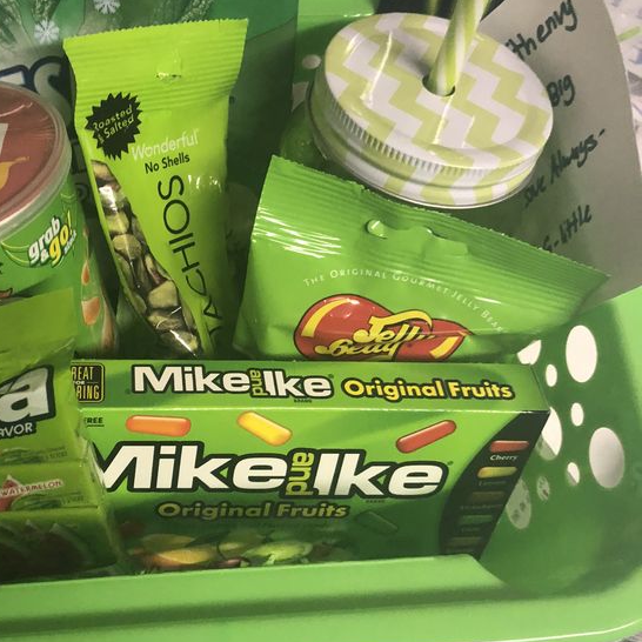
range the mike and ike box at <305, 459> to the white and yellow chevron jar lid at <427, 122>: 11.0cm
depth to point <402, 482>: 35.4cm
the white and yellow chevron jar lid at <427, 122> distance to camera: 33.0cm
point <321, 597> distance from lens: 29.6cm
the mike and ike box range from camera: 34.2cm
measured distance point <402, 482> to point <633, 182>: 11.7cm
